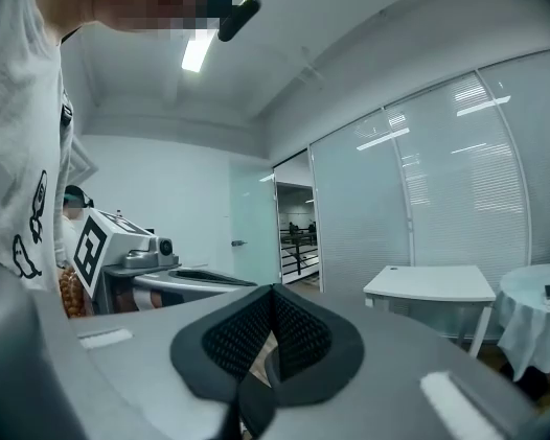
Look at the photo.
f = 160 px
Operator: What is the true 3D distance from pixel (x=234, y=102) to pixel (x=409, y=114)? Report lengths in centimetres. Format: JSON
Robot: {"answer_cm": 277}
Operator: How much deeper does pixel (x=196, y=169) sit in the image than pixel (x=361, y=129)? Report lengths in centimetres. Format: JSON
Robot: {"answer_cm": 66}
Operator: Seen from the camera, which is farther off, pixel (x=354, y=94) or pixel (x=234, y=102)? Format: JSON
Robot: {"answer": "pixel (x=234, y=102)"}
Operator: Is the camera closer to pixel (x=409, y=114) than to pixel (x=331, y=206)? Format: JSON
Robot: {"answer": true}
